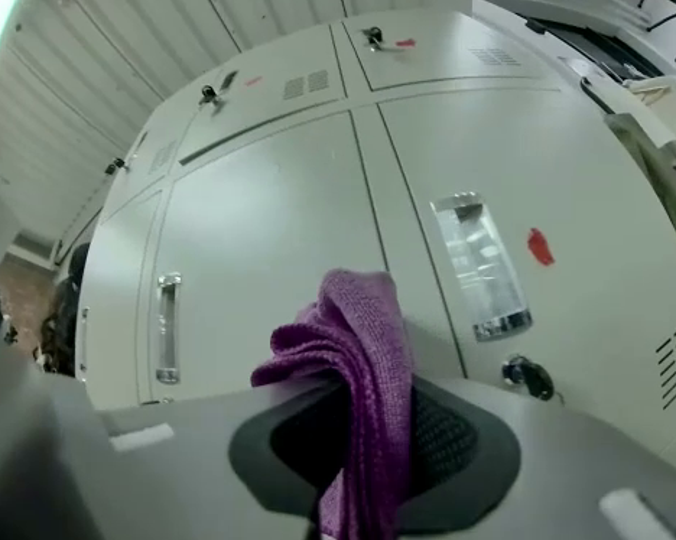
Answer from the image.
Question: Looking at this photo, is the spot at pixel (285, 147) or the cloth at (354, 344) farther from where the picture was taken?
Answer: The spot at pixel (285, 147).

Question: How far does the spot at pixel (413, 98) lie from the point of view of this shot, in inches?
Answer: 7.7 in.

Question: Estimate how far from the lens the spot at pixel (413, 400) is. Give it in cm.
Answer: 7.9 cm.

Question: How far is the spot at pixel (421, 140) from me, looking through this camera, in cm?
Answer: 17.4 cm.

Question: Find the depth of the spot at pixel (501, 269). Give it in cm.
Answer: 12.4 cm.

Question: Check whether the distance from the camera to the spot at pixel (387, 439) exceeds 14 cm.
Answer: Nope.

